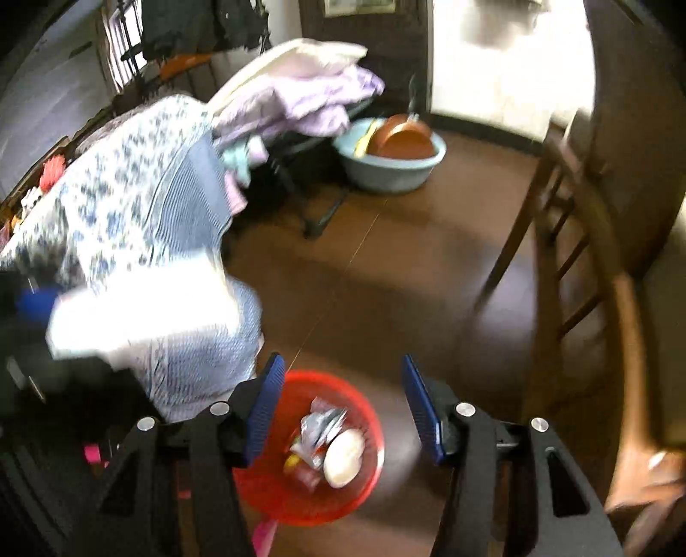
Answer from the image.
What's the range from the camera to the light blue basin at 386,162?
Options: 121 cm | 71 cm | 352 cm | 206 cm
71 cm

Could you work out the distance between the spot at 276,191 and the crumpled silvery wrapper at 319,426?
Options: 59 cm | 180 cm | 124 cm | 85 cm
85 cm

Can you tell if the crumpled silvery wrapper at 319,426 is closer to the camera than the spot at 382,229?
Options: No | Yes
Yes

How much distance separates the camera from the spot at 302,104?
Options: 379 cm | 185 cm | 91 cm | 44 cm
44 cm

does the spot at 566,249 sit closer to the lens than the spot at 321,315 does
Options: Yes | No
Yes

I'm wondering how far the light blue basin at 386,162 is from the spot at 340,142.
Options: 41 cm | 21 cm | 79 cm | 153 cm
21 cm

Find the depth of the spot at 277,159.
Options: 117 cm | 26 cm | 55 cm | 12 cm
55 cm

